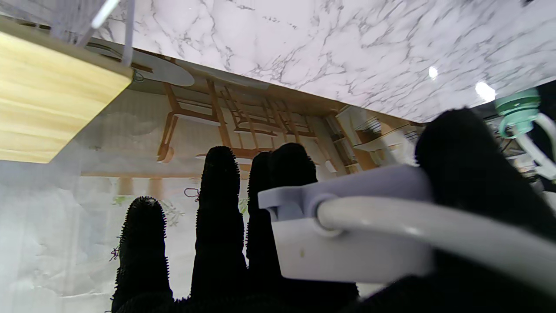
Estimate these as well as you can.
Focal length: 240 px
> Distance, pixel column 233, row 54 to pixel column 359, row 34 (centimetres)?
~20.3 centimetres
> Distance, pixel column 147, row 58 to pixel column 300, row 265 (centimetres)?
~79.9 centimetres
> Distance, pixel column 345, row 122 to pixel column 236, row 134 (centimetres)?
~62.5 centimetres
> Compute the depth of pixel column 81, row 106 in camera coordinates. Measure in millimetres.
~155 millimetres
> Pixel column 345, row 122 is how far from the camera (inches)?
~44.3 inches
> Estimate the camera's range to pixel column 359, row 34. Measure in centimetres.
~36.7 centimetres
